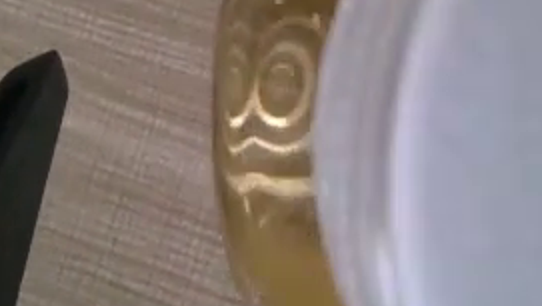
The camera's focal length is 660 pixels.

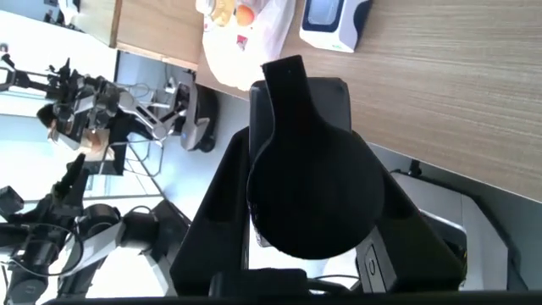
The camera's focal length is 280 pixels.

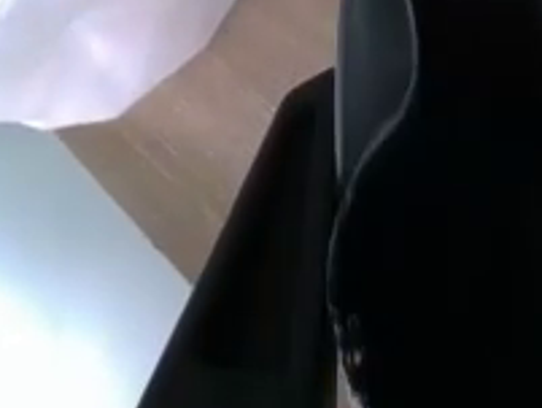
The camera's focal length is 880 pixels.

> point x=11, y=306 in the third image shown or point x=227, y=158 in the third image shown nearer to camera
point x=227, y=158 in the third image shown
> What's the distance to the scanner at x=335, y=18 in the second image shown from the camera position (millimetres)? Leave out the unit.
432
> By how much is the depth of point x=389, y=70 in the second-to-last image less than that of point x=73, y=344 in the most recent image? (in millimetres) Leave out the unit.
1264
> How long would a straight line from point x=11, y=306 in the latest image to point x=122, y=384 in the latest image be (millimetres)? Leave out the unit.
374
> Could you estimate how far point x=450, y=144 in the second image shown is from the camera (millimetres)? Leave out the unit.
346
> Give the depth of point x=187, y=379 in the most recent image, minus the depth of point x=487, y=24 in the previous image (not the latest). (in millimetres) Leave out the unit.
-243
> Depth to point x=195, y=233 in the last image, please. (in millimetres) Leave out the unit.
377
